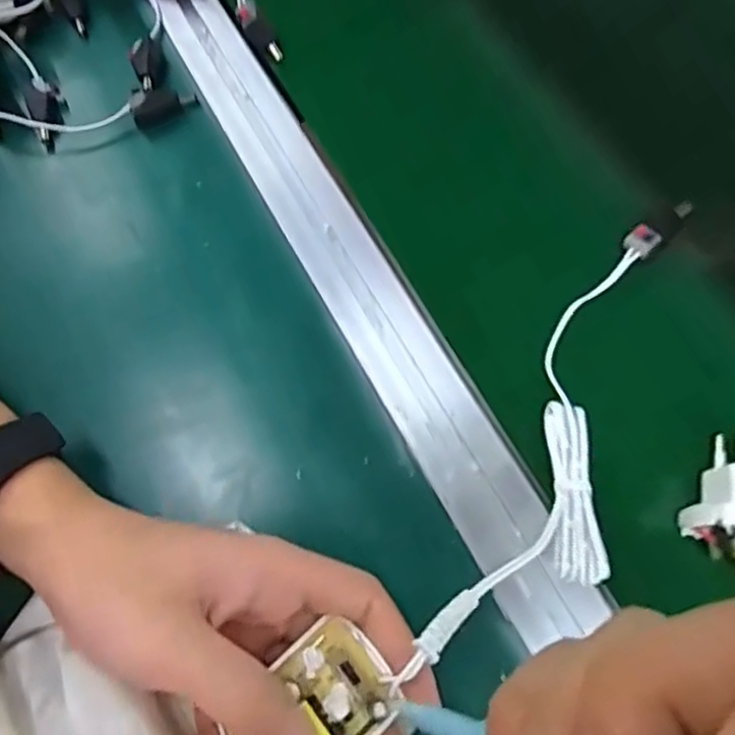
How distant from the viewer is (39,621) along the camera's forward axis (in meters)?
0.297

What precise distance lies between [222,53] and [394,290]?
0.192m

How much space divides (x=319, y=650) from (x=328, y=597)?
0.065 feet

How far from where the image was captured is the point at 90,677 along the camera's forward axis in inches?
10.20

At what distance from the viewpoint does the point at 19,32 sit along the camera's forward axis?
0.361 meters

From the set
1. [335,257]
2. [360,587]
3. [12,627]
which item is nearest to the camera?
[360,587]

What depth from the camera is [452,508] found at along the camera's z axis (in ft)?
1.076

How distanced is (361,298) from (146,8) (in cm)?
25.8

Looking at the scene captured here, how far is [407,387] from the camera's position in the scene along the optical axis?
34.5 cm

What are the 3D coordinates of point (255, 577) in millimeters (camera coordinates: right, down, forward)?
(-43, 74, 248)

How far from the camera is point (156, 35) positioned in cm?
36.7

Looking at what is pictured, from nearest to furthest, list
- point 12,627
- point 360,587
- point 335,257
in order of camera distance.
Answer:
point 360,587, point 12,627, point 335,257

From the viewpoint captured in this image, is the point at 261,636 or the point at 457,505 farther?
the point at 457,505

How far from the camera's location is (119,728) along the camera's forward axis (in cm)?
25.4

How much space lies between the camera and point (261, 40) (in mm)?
365

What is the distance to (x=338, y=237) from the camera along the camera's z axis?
1.181 feet

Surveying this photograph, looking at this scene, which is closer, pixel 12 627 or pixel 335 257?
pixel 12 627

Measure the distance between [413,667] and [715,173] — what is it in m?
0.487

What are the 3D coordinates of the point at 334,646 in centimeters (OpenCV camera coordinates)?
(-1.6, 10.0, 26.3)

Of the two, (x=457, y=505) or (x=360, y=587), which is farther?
(x=457, y=505)

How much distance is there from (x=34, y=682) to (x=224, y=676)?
11.5 centimetres

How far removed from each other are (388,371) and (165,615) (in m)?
0.170

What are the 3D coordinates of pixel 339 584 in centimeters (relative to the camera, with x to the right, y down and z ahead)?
(-1.4, 7.7, 26.0)
